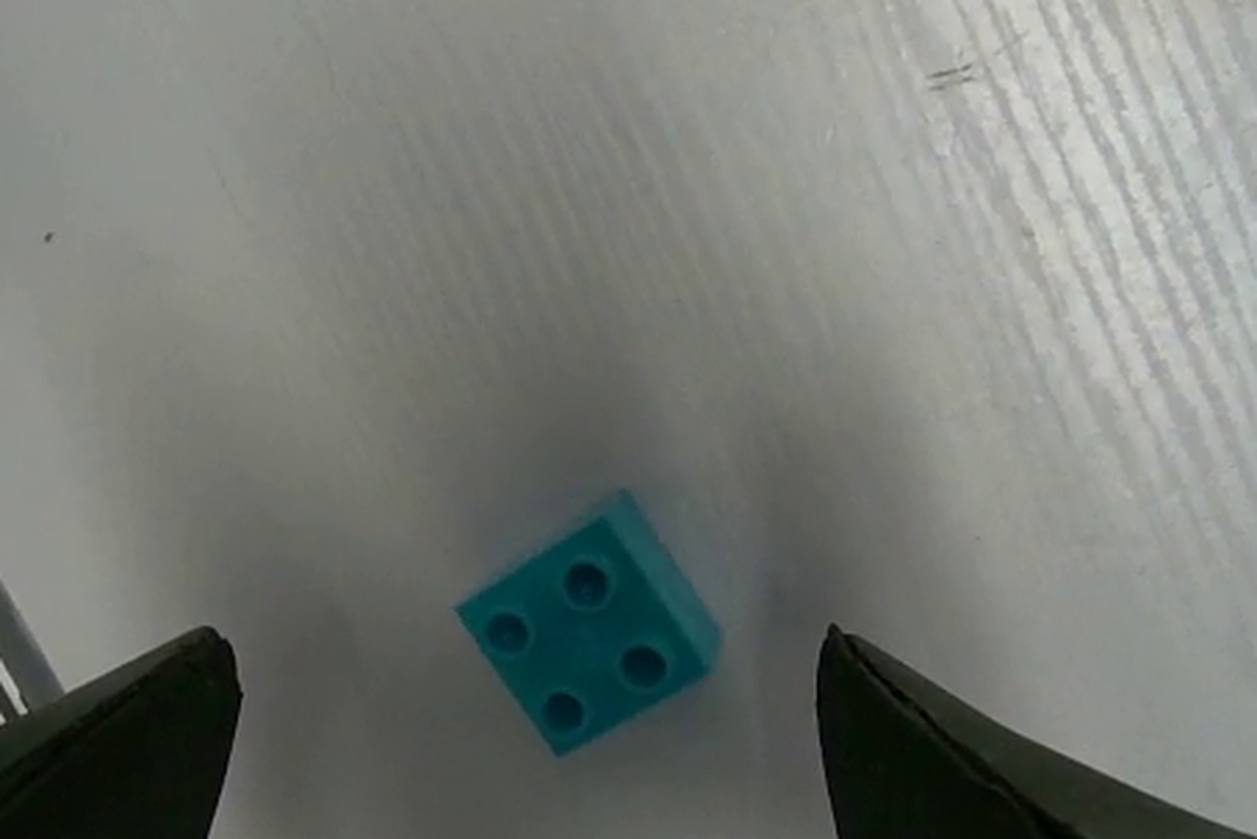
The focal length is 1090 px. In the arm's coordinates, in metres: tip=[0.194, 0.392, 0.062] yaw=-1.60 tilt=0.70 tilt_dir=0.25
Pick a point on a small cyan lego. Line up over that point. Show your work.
Small cyan lego: at (588, 624)
Going straight down, the gripper lands at: (568, 606)
Error right in the image ~ 0.003 m
Error up in the image ~ -0.003 m
Image right, in the arm's axes = (cos(yaw), sin(yaw)) = (cos(-1.60), sin(-1.60)) = (-0.029, -1.000)
Image up, in the arm's axes = (-sin(yaw), cos(yaw)) = (1.000, -0.029)
Move = error right * image right + error up * image up = 0.003 * (-0.029, -1.000) + (-0.003) * (1.000, -0.029) = (-0.003, -0.003) m
Target = tip + move = (0.194, 0.392) + (-0.003, -0.003) = (0.191, 0.389) m
Length of the move = sqrt((-0.003)**2 + (-0.003)**2) = 0.004 m
Lined up to begin with (within 0.02 m)? 0.004 < 0.02, so yes
